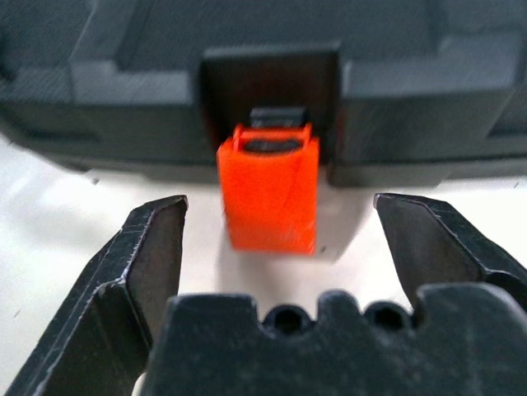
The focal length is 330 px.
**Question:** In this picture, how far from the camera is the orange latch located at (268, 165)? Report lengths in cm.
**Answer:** 8.6cm.

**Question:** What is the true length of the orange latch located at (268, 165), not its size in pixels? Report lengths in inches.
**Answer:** Estimated 1.4in.

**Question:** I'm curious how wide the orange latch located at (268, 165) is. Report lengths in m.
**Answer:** 0.026m, roughly.

